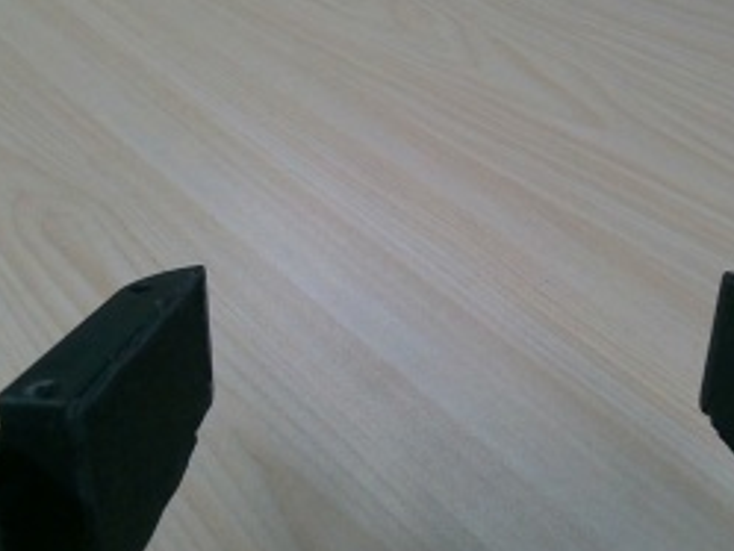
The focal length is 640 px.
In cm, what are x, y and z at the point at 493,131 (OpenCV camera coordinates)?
(4.7, -5.3, 23.1)

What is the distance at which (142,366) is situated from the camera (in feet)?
0.25

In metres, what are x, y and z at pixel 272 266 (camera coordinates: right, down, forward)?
(-0.027, -0.003, 0.187)

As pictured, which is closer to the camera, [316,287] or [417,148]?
[316,287]

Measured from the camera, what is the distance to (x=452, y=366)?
0.17 metres

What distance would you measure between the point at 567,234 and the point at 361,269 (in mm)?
67

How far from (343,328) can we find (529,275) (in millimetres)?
58

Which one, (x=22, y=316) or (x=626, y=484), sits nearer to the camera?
(x=626, y=484)

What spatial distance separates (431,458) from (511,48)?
189 millimetres

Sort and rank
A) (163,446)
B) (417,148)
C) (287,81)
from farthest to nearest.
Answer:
1. (287,81)
2. (417,148)
3. (163,446)

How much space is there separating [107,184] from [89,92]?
53 millimetres

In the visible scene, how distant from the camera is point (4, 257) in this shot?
0.19 m

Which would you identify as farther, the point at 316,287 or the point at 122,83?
the point at 122,83

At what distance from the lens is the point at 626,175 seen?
218mm

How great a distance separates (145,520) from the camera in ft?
0.26

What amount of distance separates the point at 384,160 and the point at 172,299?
143 millimetres

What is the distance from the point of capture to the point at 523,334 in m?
0.17

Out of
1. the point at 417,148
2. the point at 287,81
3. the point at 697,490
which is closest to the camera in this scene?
the point at 697,490

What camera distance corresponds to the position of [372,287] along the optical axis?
18.3 cm

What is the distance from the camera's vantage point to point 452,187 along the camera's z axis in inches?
8.32

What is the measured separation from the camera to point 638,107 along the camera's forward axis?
24.4 centimetres

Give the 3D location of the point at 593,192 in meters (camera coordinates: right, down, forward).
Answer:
(0.076, -0.028, 0.211)

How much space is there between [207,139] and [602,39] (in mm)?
178
